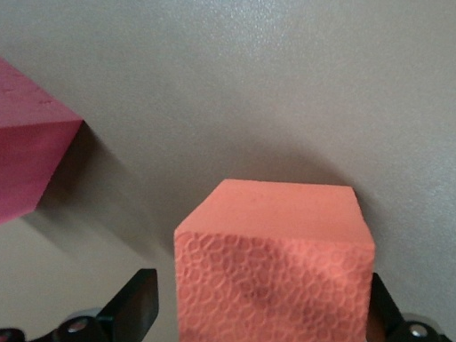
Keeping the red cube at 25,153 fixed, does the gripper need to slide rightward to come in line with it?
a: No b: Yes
a

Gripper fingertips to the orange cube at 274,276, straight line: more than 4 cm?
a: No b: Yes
b

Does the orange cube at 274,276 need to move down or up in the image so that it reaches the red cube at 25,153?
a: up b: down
a

